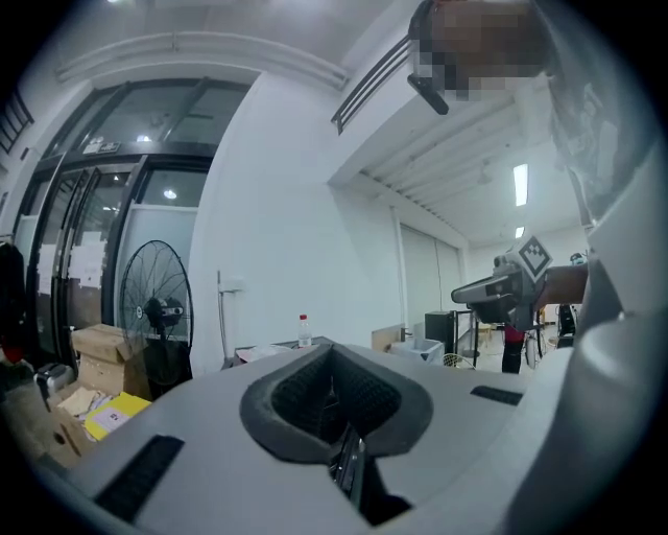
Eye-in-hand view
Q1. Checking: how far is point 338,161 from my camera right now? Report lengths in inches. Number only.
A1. 57.2

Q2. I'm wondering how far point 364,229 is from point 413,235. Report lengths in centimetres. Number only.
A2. 136.9

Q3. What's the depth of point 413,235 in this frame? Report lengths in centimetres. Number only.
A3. 265.2

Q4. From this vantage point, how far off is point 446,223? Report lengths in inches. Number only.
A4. 124.1

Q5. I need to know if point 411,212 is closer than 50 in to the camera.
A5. no

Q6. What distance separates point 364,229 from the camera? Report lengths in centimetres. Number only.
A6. 183.4

